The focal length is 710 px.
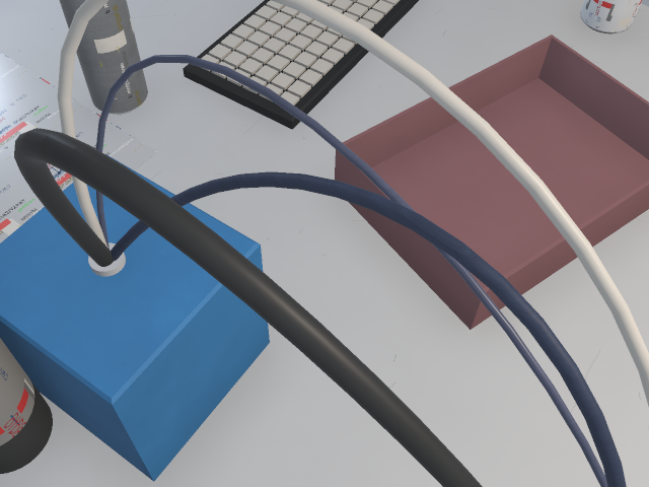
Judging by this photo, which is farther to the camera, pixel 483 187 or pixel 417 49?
pixel 417 49

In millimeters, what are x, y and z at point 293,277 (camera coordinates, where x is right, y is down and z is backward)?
(-24, 27, -558)

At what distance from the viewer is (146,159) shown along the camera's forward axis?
629 millimetres

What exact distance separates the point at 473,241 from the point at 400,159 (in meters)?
0.104

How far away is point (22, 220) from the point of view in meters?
0.586

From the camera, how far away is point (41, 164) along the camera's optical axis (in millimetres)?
263

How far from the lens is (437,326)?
1.752 ft

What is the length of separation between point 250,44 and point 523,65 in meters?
0.262

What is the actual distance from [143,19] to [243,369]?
0.432 metres

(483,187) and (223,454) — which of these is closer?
(223,454)

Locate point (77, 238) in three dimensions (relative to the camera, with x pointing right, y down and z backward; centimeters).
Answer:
(-12.7, -0.2, -36.1)

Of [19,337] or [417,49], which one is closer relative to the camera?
[19,337]

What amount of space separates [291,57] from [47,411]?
1.300 feet

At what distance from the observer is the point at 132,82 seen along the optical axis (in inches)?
25.21

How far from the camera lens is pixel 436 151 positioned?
637 mm

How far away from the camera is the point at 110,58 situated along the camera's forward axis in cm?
60.8

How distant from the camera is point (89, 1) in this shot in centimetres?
28.9
